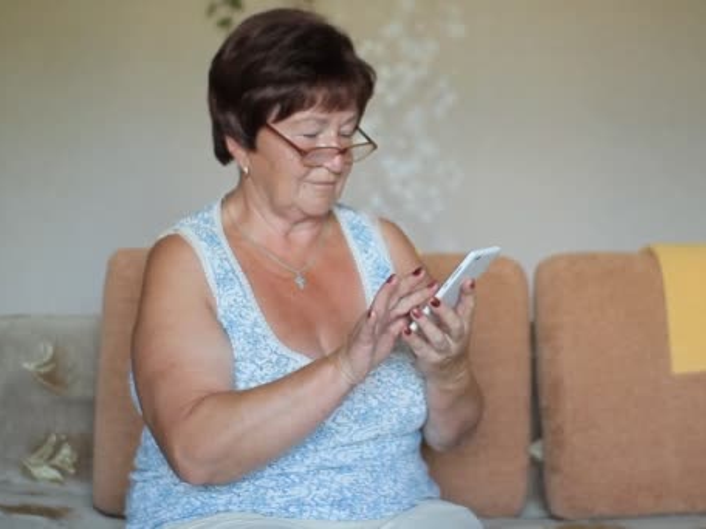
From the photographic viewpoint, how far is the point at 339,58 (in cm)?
169

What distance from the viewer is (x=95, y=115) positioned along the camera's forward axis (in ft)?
8.81

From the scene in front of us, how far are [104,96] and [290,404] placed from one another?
1.45 m

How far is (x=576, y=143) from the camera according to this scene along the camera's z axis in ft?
8.98

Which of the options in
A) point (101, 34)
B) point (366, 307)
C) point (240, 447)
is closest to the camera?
point (240, 447)

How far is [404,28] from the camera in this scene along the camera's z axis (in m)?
2.72

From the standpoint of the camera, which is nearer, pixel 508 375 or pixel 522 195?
pixel 508 375

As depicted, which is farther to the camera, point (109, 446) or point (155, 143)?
point (155, 143)

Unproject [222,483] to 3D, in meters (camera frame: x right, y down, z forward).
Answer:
(-0.18, 0.31, 1.54)

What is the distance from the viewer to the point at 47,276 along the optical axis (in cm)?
270

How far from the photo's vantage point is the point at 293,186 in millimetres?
1711

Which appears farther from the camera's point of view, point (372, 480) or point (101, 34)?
point (101, 34)

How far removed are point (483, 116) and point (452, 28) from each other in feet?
0.76

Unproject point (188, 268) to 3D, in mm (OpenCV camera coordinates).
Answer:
(-250, 6, 1662)

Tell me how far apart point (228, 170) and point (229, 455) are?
1.32 metres

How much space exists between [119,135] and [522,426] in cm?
126

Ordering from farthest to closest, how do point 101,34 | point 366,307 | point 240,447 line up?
point 101,34
point 366,307
point 240,447

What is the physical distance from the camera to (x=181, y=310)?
5.28 feet

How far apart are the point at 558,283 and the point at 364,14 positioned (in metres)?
0.98

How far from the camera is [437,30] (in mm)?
2725

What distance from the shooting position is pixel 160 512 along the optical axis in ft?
5.37

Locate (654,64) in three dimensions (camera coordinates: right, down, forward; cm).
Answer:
(75, -50, 274)

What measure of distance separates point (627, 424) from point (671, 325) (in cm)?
21
